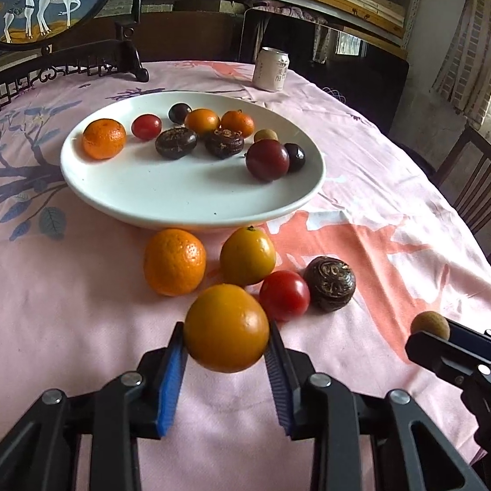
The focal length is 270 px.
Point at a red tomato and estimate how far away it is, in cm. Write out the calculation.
Position in the image: (284, 295)
Edges: (274, 271), (293, 318)
Apparent size = sqrt((293 - 274)**2 + (318 - 271)**2) = 51 px
True size ~ 3.0 cm
Depth = focal length * true size / apparent size = 270 * 3.0 / 51 = 15.9 cm
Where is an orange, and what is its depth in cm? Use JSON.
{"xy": [225, 330], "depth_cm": 10.2}
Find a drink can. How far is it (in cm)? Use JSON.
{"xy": [272, 62], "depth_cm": 41.7}
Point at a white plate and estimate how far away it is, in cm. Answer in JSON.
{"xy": [198, 191], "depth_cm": 22.9}
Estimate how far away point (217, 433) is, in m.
0.12
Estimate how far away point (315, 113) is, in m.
0.40
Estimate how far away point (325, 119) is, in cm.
39.4
